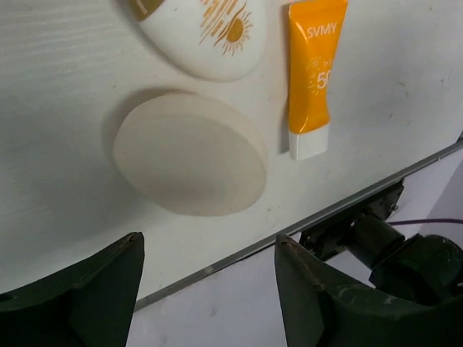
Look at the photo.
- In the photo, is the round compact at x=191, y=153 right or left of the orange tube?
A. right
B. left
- B.
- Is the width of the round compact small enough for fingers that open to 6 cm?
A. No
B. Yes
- A.
